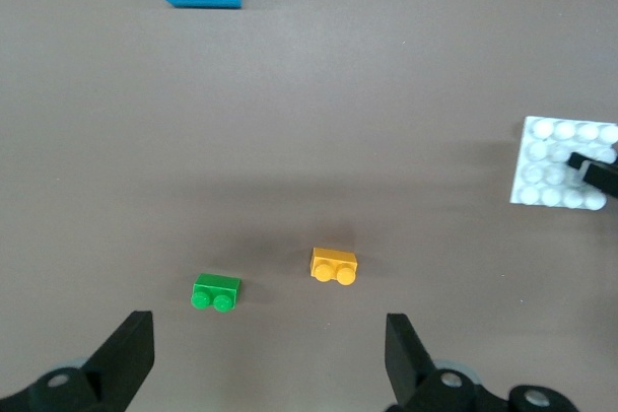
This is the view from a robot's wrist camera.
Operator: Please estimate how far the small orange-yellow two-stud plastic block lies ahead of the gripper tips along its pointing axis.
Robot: 385 mm forward.
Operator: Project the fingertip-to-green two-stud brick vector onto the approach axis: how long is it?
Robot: Around 387 mm forward.
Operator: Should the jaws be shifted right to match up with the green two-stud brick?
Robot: no
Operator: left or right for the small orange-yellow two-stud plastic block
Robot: Right!
